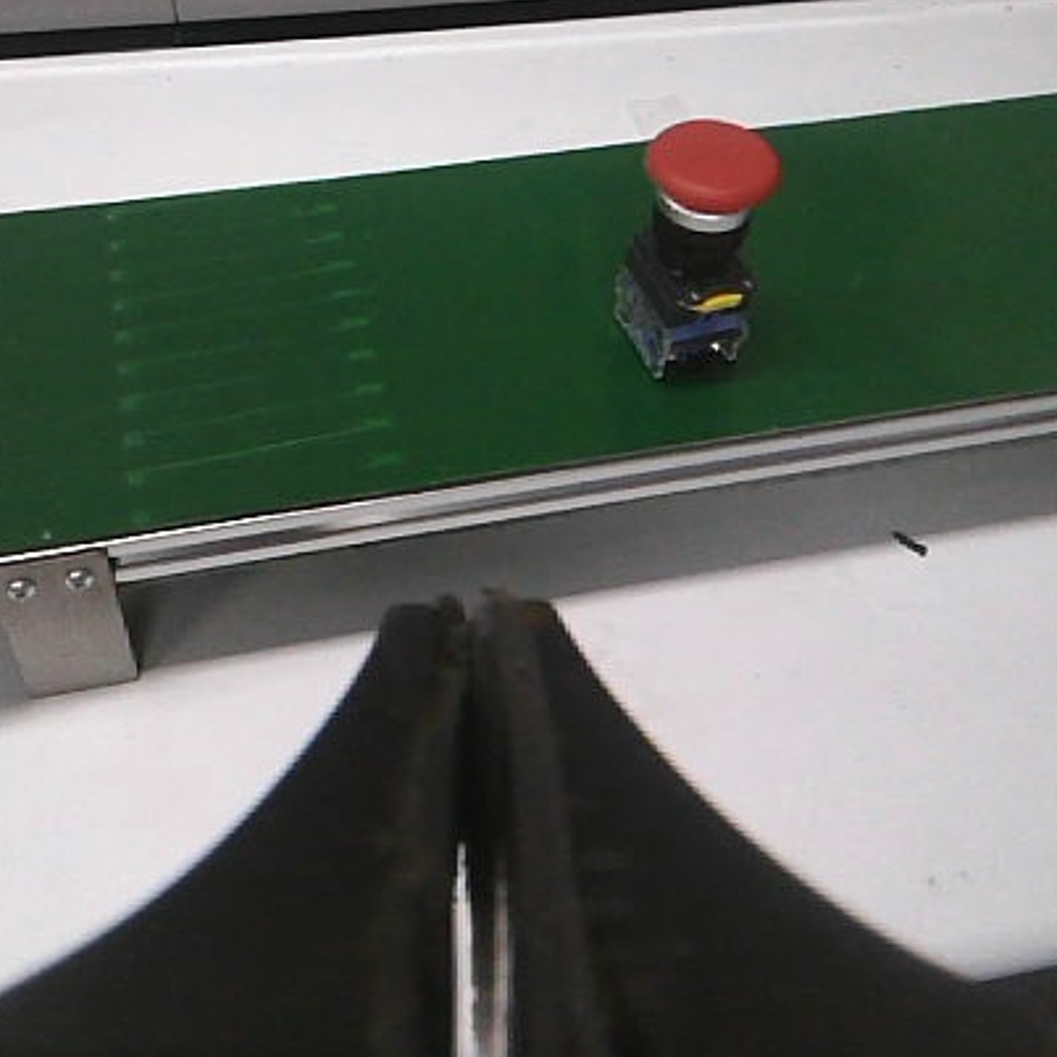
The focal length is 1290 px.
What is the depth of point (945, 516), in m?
0.46
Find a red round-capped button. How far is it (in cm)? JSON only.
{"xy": [713, 166], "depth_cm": 36.7}
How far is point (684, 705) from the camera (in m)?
0.41
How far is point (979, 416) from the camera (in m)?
0.41
